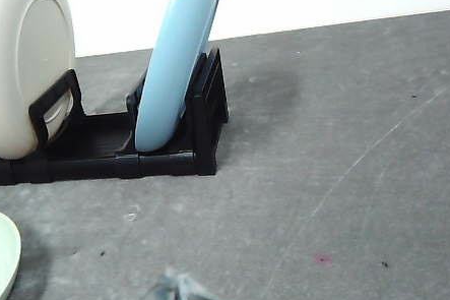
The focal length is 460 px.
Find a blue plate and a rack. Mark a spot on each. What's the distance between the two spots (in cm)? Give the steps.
Blue plate: pixel (186, 24), depth ≈ 32.4 cm
Rack: pixel (95, 152), depth ≈ 47.9 cm
Offset in the image plane ≈ 11.8 cm
Depth offset = 47.9 − 32.4 = 15.5 cm
Distance = √(offset in the image plane² + depth offset²) = √(11.8² + 15.5²) = 19.5 cm
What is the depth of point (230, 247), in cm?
32.4
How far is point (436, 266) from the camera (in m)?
0.27
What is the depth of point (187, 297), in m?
0.11
